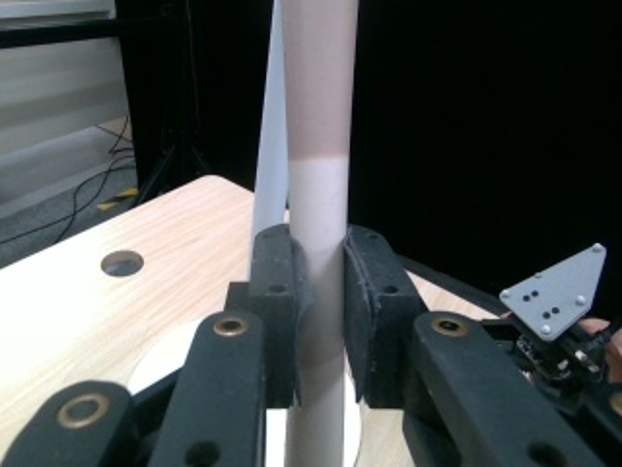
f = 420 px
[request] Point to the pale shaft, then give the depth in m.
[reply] (315, 242), 0.10 meters
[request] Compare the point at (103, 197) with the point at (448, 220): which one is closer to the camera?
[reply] the point at (448, 220)
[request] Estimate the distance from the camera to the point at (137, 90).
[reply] roughly 1.40 meters
